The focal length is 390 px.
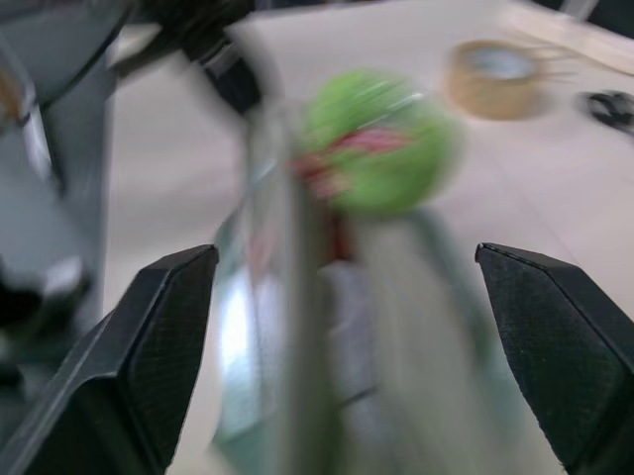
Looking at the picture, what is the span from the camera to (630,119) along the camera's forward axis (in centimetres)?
43.1

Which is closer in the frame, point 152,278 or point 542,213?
point 152,278

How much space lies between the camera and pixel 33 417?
0.175ft

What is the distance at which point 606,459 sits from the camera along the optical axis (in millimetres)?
61

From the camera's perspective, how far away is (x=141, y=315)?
6.5 cm

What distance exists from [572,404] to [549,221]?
1.090ft

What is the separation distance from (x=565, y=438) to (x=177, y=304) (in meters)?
0.074

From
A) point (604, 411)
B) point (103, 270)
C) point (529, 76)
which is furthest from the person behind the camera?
point (529, 76)

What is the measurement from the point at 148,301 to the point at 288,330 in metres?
0.087

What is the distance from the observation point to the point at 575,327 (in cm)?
6.6

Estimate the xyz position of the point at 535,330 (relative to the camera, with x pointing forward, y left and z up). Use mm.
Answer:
(77, -45, -18)

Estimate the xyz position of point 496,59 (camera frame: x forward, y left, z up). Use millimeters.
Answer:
(453, -219, 209)

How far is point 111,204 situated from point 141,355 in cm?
35.5

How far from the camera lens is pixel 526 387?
3.16 inches

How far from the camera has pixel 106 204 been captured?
14.70 inches

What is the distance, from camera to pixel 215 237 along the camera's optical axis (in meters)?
0.338

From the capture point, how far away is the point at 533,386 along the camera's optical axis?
7.7 cm

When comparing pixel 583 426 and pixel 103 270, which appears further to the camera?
pixel 103 270

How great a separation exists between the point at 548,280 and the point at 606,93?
0.542 meters

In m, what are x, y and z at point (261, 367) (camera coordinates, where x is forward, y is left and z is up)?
(0.162, 0.020, -0.054)

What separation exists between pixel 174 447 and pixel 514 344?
7.3 centimetres

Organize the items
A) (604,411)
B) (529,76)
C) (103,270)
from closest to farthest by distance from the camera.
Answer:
(604,411)
(103,270)
(529,76)

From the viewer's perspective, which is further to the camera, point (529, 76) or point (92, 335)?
point (529, 76)
